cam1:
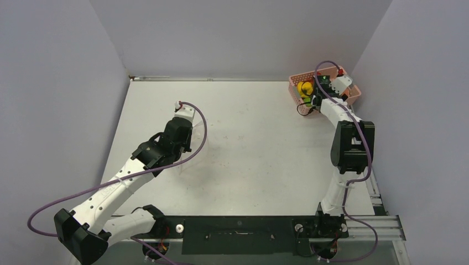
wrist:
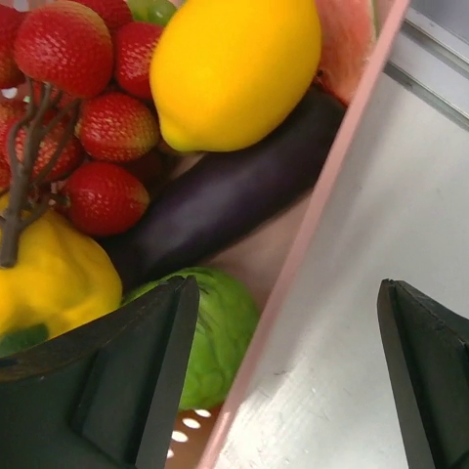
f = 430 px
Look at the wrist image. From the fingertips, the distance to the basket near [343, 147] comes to 2.6 inches.
